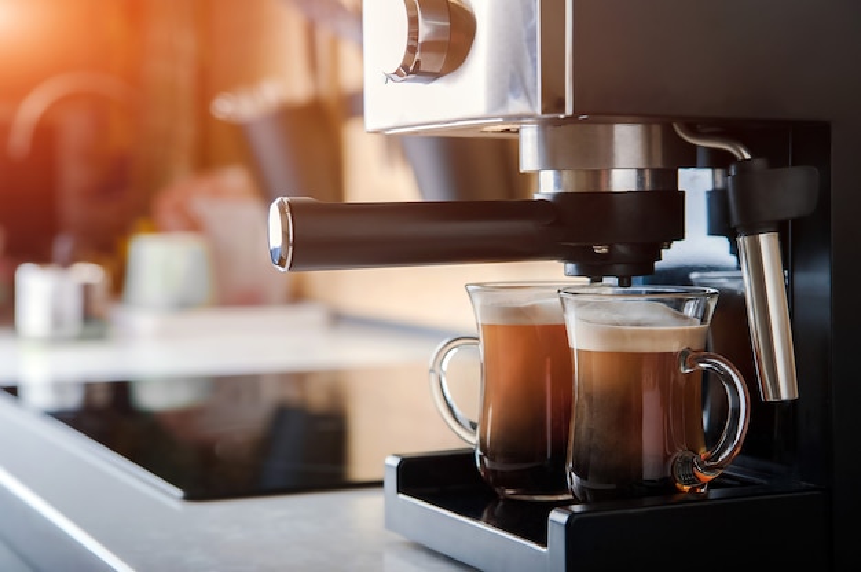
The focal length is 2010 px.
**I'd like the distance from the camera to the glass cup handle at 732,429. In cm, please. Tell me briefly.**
Roughly 87.0 cm.

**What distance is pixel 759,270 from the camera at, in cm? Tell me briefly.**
The camera is 87.6 cm from pixel 759,270.

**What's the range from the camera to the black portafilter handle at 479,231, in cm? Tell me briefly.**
88.3 cm.

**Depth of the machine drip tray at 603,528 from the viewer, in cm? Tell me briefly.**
About 83.6 cm.

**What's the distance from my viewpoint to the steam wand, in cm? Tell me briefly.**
It's 87.5 cm away.

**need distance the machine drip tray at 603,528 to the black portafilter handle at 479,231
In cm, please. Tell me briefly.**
Approximately 14.2 cm.

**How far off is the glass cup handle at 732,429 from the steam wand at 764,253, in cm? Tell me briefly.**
About 7.8 cm.

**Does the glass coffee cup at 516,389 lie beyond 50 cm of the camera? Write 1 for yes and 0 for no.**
1

